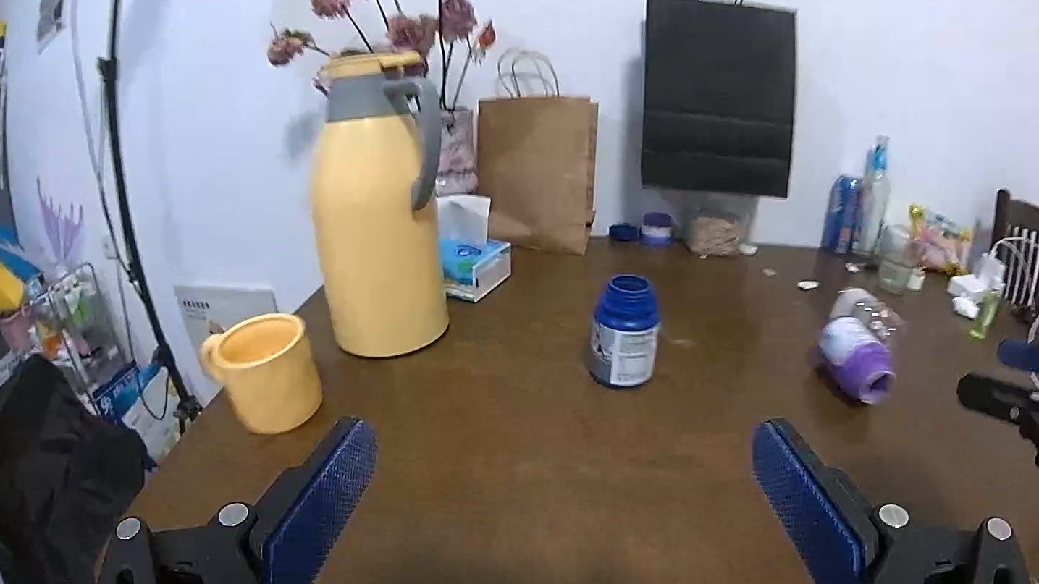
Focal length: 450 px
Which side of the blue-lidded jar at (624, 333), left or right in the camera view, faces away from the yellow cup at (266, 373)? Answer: right
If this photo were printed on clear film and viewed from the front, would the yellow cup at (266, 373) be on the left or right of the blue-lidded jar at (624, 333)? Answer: left
